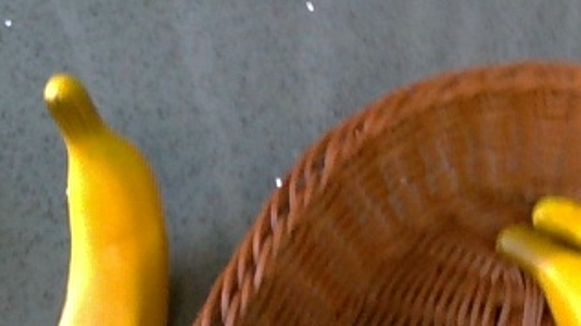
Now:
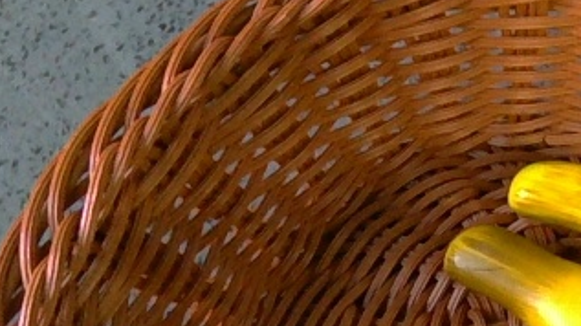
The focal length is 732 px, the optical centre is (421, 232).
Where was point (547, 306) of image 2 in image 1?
[548, 270]
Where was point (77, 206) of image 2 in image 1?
[317, 173]
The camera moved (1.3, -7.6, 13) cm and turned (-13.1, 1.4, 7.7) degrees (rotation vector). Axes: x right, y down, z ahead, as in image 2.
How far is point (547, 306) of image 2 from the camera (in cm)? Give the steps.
In image 1: (548, 270)
Lens distortion: small
Corrected for the turn = (548, 270) rotated by (13.1, -1.4, -7.7) degrees = (524, 85)
Disparity in y = 85 - 306 = -221 px
Pixels from centre = 85 - 232 = -147 px
Depth = (focal length × move down - pixels from centre × move ahead) / disparity = (732 × (-7.6) - (-147) × 13) / (-221) = (-5563.2 - (-1911)) / (-221) = -3652.2 / (-221) = 16.5 cm
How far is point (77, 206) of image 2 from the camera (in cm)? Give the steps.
In image 1: (317, 173)
Lens distortion: small
Corrected for the turn = (317, 173) rotated by (13.1, -1.4, -7.7) degrees = (275, 15)
Disparity in x = 275 - 77 = 198 px
Pixels from centre = 275 - 421 = -146 px
Depth = (focal length × move right - pixels from centre × move ahead) / disparity = (732 × 1.3 - (-146) × 13) / 198 = (951.6 - (-1898)) / 198 = 2849.6 / 198 = 14.4 cm
